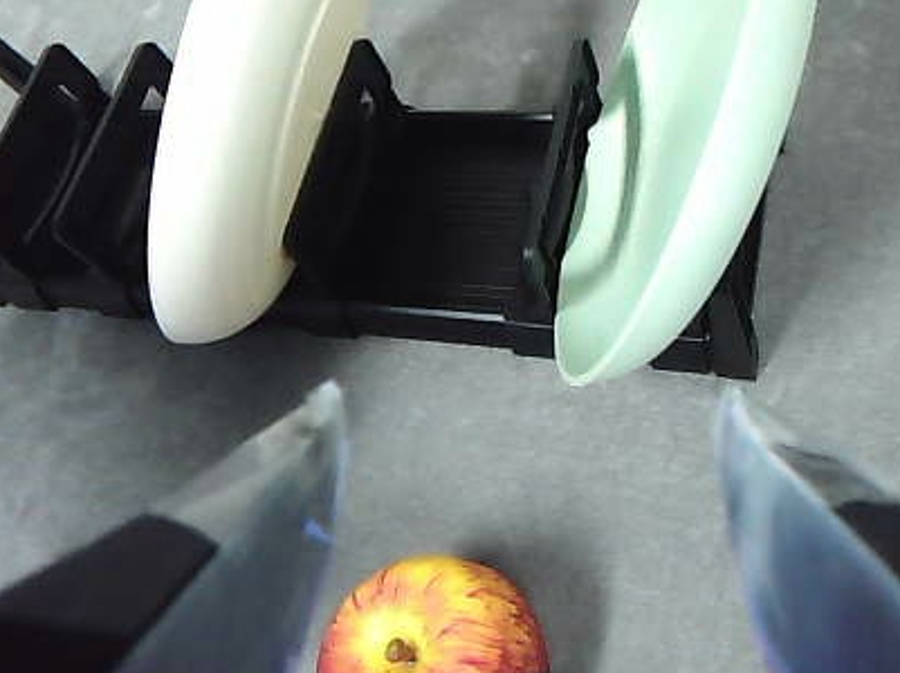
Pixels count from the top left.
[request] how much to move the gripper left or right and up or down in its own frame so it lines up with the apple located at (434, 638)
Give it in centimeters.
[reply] Left: 3 centimeters, then down: 16 centimeters
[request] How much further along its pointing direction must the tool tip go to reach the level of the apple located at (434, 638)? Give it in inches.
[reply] 5 inches
